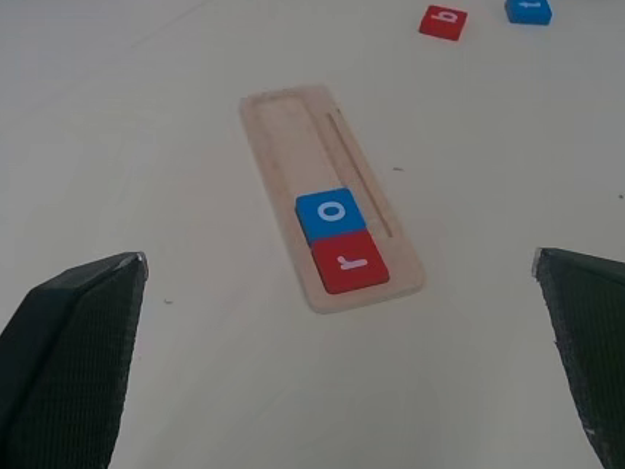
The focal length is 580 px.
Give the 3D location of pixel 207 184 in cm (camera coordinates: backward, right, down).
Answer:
(-31.3, -5.8, -2.7)

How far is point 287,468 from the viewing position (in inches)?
8.68

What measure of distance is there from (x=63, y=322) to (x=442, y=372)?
0.660 ft

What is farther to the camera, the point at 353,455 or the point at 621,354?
the point at 353,455

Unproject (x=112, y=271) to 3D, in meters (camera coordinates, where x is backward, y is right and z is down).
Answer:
(-0.090, -0.032, 0.006)

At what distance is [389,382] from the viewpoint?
0.244 meters

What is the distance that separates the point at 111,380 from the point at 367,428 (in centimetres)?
16.5

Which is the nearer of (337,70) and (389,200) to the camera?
(389,200)

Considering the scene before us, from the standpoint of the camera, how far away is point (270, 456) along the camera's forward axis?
0.732 ft

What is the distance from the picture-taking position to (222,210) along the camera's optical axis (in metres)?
0.302

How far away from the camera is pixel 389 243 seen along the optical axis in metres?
0.288

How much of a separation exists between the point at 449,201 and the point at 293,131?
0.100 meters

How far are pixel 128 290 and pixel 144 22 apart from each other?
36.5 centimetres

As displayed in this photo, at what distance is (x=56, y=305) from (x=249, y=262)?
207 millimetres

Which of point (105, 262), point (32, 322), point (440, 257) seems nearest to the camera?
point (32, 322)

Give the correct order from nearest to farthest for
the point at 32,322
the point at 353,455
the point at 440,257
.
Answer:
the point at 32,322 → the point at 353,455 → the point at 440,257

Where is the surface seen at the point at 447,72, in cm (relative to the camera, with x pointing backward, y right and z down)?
(-37.8, 8.9, -10.7)

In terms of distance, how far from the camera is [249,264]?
0.281 m

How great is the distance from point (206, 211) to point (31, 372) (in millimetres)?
239

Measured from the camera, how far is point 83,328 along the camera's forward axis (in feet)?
0.247

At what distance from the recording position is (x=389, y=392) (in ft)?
0.790

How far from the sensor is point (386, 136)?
0.338 metres

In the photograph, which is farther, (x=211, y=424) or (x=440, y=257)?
(x=440, y=257)
